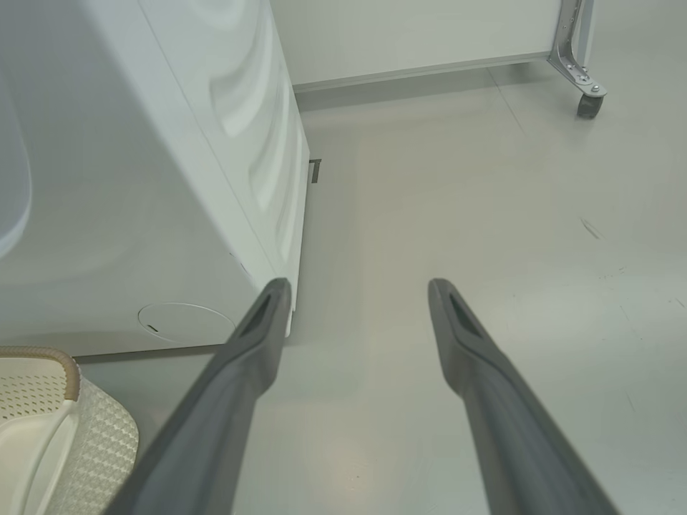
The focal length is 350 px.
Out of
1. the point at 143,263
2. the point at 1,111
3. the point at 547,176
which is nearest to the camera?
the point at 1,111

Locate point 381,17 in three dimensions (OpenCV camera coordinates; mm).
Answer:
(77, -491, 746)

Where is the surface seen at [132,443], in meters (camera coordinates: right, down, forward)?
(-0.242, 0.212, 0.381)

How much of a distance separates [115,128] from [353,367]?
0.350 meters

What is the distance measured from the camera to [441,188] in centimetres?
65.4

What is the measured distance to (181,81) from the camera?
26.5cm

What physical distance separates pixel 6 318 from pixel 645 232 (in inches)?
33.68

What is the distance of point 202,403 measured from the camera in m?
0.067

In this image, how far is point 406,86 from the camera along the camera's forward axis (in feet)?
3.092

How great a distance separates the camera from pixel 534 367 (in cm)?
40.7

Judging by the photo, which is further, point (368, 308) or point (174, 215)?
point (368, 308)

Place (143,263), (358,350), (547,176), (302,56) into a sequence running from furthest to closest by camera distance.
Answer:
(302,56) > (547,176) > (358,350) > (143,263)

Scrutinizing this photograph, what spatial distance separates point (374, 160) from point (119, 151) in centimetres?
56.4

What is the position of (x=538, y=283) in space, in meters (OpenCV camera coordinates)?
(0.272, 0.036, 0.484)

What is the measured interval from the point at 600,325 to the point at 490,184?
12.08 inches

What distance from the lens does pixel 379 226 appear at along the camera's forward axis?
61.5 cm

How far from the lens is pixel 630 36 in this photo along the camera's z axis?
95.0cm

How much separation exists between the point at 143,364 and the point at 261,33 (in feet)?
1.633

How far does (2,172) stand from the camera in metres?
0.269

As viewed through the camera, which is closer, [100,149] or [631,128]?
[100,149]

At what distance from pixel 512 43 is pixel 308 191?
0.552m

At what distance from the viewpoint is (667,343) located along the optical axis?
0.397 m

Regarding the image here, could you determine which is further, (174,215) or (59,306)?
(59,306)
